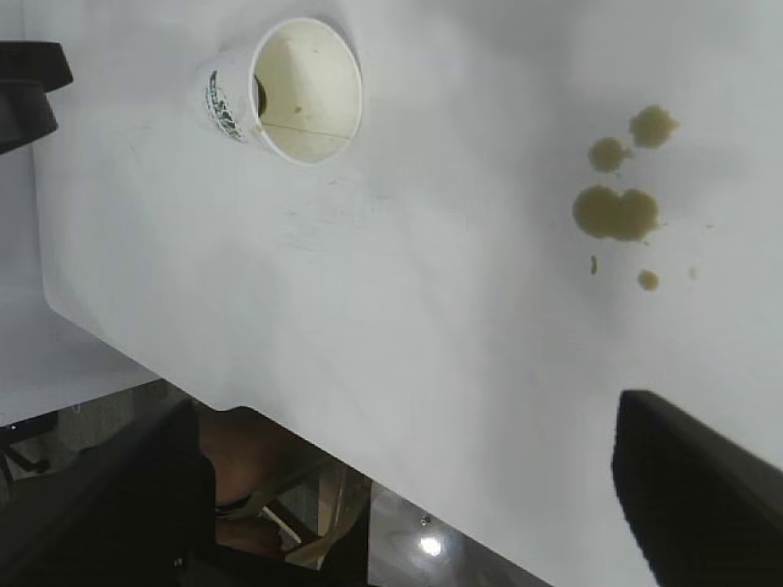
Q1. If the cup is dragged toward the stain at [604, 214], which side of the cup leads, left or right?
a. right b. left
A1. a

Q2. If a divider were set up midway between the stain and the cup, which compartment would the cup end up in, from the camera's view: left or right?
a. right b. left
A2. b

